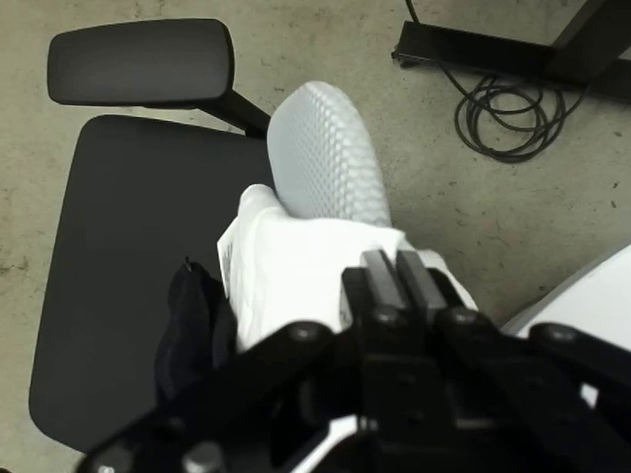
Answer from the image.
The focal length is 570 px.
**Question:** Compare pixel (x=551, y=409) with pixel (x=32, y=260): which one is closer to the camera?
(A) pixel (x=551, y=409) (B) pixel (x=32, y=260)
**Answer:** A

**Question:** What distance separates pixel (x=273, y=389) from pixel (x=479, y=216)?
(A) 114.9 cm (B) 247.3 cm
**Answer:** A

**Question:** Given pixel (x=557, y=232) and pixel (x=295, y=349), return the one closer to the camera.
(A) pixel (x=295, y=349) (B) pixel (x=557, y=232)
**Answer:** A

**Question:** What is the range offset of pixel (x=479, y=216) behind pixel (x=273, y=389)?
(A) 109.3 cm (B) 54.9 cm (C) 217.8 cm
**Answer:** A

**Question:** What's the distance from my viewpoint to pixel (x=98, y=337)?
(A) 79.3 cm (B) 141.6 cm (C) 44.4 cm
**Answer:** A

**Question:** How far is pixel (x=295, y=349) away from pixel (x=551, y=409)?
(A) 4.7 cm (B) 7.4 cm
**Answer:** A

